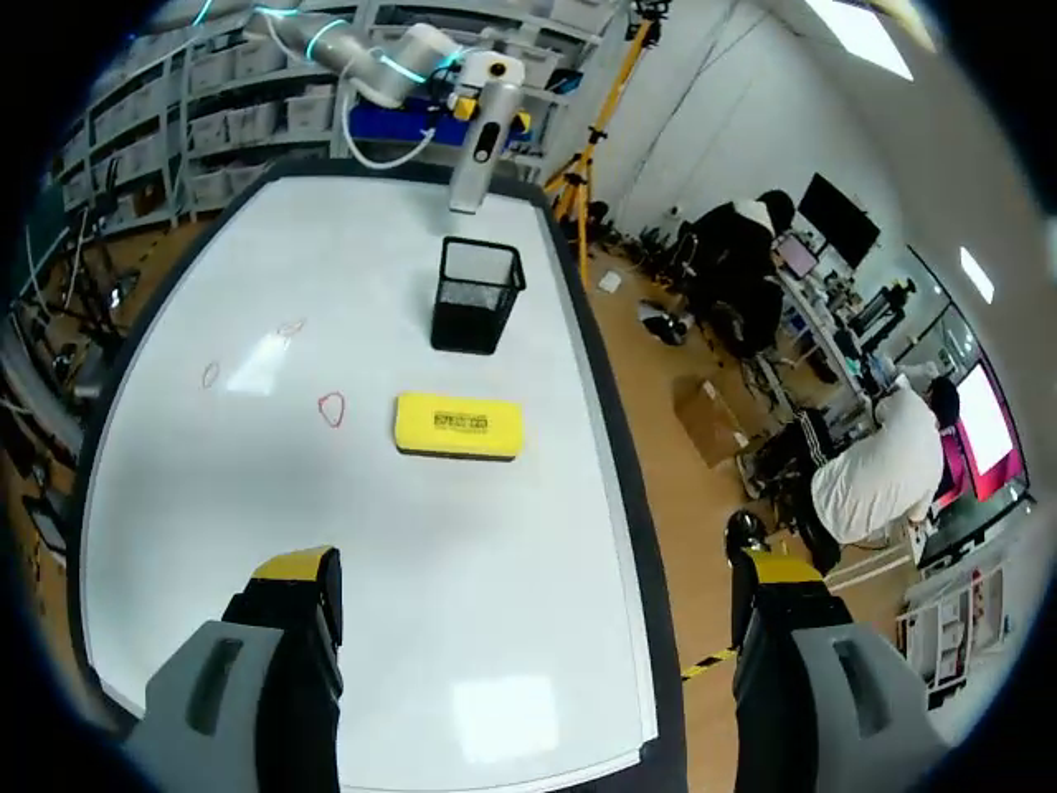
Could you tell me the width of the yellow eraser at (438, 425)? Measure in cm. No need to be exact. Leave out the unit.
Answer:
5
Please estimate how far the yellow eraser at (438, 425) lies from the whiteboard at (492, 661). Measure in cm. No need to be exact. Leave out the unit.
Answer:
20
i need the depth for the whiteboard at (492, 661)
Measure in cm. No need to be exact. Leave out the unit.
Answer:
21
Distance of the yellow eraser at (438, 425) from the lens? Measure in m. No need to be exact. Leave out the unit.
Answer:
0.28
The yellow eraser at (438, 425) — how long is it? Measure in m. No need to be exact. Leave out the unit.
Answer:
0.11
